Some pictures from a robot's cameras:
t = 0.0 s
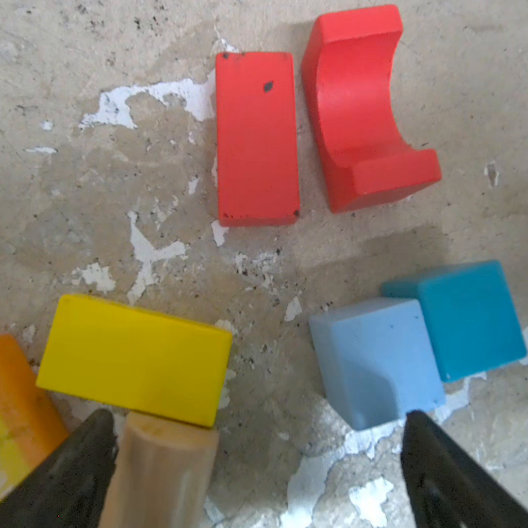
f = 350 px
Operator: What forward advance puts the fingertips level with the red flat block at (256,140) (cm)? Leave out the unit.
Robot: 6.5
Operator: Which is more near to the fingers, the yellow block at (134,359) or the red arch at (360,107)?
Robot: yellow block
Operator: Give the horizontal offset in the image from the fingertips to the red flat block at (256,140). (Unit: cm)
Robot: right by 0.1
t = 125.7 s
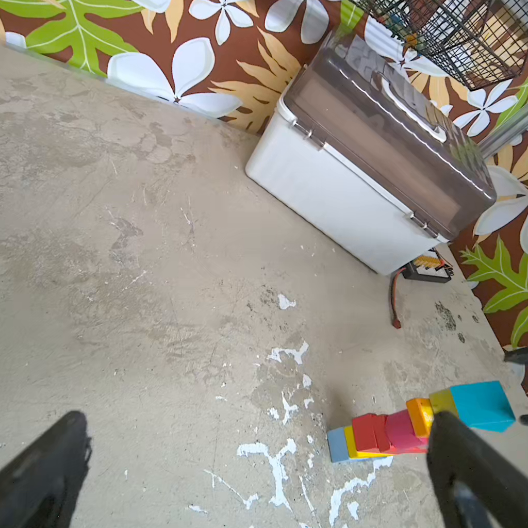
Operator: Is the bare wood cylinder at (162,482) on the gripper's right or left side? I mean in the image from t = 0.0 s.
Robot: left
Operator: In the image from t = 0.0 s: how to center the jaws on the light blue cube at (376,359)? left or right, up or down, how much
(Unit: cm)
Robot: right by 3.6; up by 1.1
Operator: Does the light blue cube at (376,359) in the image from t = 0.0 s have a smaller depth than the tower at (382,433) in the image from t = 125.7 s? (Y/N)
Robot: Y
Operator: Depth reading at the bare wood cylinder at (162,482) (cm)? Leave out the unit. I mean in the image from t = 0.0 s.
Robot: 9.7
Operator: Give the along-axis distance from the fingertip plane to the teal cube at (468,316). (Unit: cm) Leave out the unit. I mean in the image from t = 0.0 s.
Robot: 2.3
